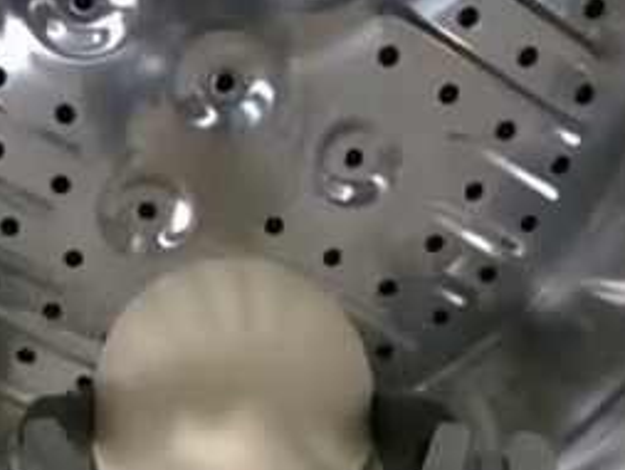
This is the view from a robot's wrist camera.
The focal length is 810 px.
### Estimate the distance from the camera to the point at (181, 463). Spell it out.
Twenty-one centimetres.

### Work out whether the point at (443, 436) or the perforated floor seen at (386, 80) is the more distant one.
The perforated floor seen at (386, 80).

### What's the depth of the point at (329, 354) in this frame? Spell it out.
Twenty-three centimetres.

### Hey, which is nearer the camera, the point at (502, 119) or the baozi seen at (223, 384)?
The baozi seen at (223, 384).

